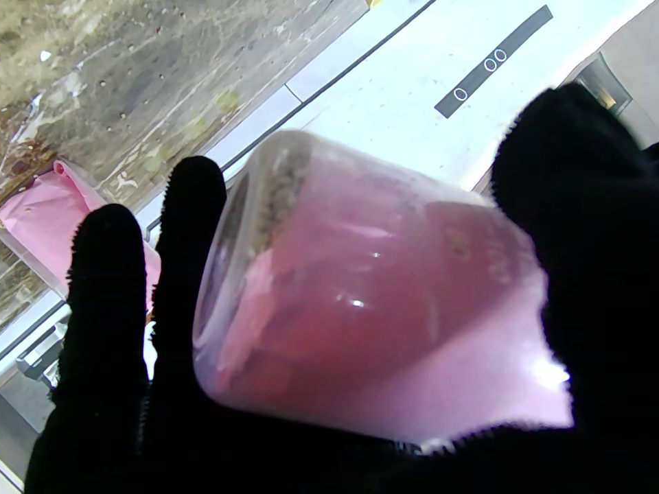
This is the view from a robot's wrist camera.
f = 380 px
- farther from camera (point x=450, y=258 vs point x=347, y=126): Point x=347, y=126.
- proximity winner point x=636, y=55 vs point x=318, y=337: Point x=318, y=337.
- point x=634, y=35 depth: 96.5 centimeters.
- point x=9, y=90 depth estimate: 13.6 centimeters.
- sensor-to-point x=103, y=221 distance: 10.5 centimeters.
- straight-line distance point x=103, y=221 to point x=450, y=258: 9.6 centimeters.
